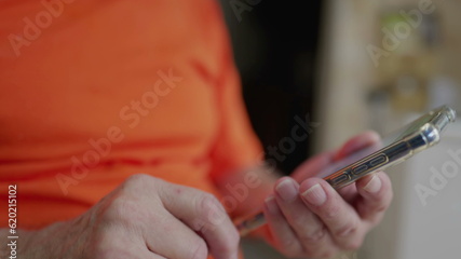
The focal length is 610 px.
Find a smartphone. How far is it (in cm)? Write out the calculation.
Location: (379, 155)
Endpoints: (239, 229), (455, 114)
Size in the image = sqrt((455 - 239)^2 + (229 - 114)^2) = 245 px
Physical size: about 14.5 cm
Depth = focal length * physical size / size in the image = 610 * 14.5 / 245 = 36.1 cm
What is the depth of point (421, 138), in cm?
34.2
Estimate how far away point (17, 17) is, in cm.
44.2
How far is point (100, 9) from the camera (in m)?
0.482
